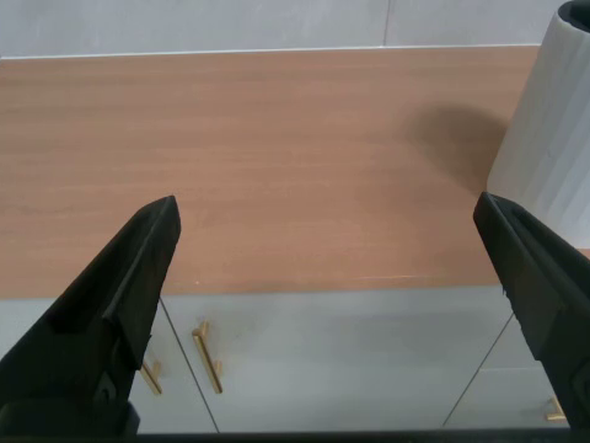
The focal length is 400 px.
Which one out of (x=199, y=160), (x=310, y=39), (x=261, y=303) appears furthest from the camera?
(x=310, y=39)

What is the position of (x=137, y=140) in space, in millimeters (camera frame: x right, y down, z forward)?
(-229, -117, 584)

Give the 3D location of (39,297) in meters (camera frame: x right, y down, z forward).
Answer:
(-0.247, 0.073, 0.384)

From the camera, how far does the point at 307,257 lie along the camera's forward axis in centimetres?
41.2

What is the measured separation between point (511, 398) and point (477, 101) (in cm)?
52.6

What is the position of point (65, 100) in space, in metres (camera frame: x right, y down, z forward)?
(-0.391, -0.207, 0.683)

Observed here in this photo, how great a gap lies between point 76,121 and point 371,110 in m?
0.47

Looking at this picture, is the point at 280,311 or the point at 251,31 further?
the point at 251,31

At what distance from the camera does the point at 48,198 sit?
19.35 inches

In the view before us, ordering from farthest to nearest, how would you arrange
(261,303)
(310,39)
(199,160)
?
(310,39) → (199,160) → (261,303)

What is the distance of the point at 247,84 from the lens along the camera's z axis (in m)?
0.72

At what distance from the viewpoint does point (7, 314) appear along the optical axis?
0.41 meters

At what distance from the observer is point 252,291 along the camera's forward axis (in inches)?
15.10

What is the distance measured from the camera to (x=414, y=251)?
1.364 ft

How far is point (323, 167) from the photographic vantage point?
52.7 centimetres

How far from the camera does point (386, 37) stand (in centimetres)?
83.8

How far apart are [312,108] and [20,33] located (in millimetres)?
632

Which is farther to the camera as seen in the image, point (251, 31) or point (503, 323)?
point (251, 31)

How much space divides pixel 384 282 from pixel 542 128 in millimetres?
212

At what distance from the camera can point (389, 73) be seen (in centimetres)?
75.6

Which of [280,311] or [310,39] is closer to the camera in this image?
[280,311]

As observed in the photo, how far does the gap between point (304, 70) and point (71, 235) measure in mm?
513

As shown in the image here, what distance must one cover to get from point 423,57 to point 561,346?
844 mm
